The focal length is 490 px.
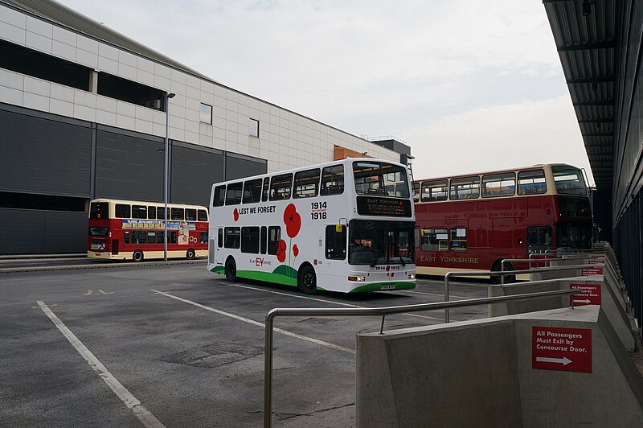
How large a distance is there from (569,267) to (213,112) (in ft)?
139

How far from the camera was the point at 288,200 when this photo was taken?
16406 millimetres

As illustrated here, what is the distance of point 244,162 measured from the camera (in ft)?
164

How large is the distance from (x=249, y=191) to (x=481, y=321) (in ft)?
48.5

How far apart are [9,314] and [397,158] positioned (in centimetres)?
7238

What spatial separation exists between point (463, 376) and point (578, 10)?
11.5 metres

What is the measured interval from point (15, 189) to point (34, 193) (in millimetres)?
1206

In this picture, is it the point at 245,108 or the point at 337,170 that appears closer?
the point at 337,170

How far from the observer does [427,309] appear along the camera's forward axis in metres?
4.22

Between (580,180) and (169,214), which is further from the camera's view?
(169,214)

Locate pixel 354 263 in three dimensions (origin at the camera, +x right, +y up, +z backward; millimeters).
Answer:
(935, -1386, -13766)

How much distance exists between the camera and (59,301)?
13.2 metres

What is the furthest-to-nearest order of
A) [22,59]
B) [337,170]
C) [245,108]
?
[245,108] → [22,59] → [337,170]

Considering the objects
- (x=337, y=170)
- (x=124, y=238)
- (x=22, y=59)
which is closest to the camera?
(x=337, y=170)

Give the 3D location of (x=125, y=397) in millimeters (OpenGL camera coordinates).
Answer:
(-2215, -2078, -5555)

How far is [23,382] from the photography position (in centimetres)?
610

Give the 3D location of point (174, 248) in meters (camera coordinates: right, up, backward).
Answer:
(-10.07, -2.33, -33.53)

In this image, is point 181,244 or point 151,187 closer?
point 181,244

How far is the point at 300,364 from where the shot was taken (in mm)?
7035

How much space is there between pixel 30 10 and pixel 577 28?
38.2 meters

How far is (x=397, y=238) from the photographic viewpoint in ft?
47.5

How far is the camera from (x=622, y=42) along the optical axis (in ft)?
41.2

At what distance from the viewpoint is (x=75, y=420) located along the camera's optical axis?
4859mm
